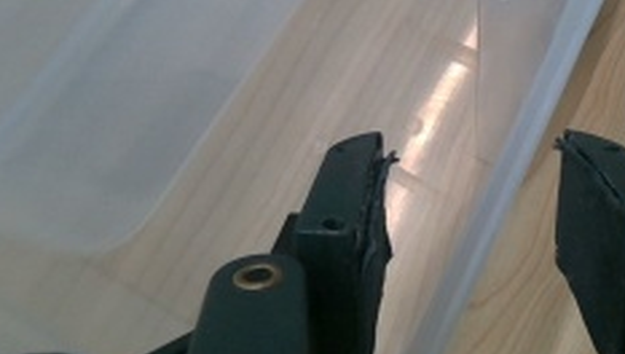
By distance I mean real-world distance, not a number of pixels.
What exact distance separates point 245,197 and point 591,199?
0.144 meters

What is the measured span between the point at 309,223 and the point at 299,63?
6.13 inches

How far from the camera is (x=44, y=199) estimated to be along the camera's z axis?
23.1cm

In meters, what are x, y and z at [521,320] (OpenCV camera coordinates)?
(0.065, 0.045, 0.176)

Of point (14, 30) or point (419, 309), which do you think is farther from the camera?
point (14, 30)

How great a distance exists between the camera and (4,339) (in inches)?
8.44

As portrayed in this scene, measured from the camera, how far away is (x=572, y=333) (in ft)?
0.559

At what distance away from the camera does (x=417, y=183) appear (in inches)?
7.80

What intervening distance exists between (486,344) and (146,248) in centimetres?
11.9

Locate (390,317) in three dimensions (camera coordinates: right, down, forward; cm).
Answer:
(2.5, 4.5, 18.7)

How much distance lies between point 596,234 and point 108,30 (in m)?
0.222

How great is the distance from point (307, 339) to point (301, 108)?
0.161 m

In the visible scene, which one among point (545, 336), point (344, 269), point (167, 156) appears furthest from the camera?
point (167, 156)

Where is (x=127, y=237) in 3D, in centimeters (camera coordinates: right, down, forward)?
(-6.3, 2.1, 21.8)

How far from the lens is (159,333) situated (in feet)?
0.662

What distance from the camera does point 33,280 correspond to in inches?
8.65

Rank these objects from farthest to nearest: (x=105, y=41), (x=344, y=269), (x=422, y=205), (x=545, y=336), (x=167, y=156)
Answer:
(x=105, y=41) > (x=167, y=156) > (x=422, y=205) > (x=545, y=336) > (x=344, y=269)

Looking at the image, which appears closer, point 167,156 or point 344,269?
point 344,269

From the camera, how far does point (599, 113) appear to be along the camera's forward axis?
0.190 meters

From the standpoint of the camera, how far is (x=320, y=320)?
3.11 inches

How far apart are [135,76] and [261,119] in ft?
0.186

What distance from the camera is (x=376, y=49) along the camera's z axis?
0.219m

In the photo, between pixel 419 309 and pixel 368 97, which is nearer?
pixel 419 309
